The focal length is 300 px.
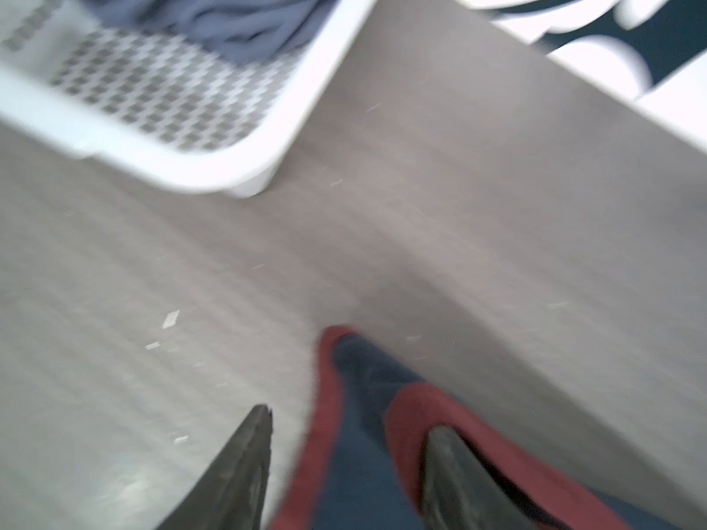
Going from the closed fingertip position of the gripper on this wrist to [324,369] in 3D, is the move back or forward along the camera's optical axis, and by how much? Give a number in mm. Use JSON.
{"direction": "forward", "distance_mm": 97}

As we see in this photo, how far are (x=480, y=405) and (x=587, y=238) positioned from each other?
0.16 m

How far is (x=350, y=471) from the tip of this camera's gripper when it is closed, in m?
0.11

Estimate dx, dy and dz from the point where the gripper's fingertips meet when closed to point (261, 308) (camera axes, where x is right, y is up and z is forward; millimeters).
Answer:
(-56, 21, 100)

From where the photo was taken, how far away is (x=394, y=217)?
0.23 metres

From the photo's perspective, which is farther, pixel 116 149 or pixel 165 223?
pixel 165 223

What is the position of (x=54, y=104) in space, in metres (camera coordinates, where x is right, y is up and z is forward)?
(-0.112, 0.056, 0.102)

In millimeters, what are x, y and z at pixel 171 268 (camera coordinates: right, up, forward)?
(-124, -2, 192)

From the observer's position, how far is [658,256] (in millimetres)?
266

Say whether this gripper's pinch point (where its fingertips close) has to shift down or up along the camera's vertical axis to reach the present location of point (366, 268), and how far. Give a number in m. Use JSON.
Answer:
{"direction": "up", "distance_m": 0.046}

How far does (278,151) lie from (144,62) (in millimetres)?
195

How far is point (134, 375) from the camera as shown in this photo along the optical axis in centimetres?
17.4

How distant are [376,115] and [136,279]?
0.21 m

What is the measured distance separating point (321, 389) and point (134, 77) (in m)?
0.25

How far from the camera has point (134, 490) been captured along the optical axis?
16.2 cm

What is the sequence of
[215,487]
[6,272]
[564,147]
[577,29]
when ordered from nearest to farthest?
[215,487] → [6,272] → [564,147] → [577,29]

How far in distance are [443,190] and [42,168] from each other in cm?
29.5

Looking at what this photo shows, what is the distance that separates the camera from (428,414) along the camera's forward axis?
9.0 centimetres

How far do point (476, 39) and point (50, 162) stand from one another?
14.80 inches

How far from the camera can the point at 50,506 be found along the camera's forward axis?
15.4 centimetres

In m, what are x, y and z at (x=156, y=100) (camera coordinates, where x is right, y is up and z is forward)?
(-0.146, 0.114, 0.206)

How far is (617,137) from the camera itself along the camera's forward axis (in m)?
0.29

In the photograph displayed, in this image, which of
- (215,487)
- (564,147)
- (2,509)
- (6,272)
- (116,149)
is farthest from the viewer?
(564,147)

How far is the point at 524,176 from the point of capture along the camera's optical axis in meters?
0.26

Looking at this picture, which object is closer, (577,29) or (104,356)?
(104,356)

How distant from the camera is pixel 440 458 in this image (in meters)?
0.07

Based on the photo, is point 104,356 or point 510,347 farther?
point 510,347
